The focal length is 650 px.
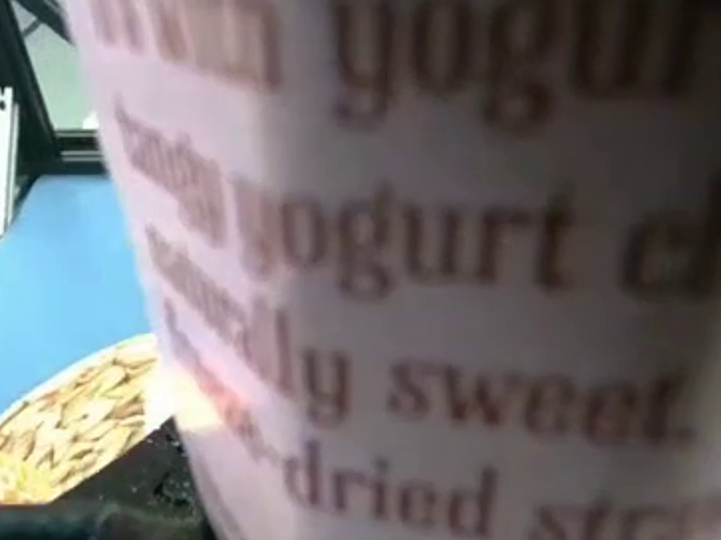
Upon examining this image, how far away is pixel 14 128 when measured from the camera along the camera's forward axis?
2.038 feet

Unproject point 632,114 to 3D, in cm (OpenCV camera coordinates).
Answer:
(1.5, -0.9, 3.8)

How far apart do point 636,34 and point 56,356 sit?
51.5 cm

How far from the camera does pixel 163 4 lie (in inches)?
1.60

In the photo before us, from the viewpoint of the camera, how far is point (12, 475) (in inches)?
13.23

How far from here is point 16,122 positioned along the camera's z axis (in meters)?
0.624

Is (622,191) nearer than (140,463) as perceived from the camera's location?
Yes

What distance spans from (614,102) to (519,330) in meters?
0.015

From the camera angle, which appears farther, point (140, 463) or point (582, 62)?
point (140, 463)

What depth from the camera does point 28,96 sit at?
0.626m

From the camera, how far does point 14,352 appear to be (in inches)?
18.92

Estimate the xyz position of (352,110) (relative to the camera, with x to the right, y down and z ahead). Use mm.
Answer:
(-1, -10, 39)

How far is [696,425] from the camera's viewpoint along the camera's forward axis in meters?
0.046

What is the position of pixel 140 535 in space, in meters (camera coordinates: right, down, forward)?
(-0.014, 0.017, 0.040)

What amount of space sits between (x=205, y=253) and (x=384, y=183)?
0.016 meters

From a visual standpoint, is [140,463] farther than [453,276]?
Yes

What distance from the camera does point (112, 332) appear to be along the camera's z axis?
49.9 centimetres

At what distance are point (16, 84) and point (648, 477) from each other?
707 millimetres

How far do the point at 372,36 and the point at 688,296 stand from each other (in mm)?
25

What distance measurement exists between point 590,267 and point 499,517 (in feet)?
0.070

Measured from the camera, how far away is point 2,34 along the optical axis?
22.87 inches
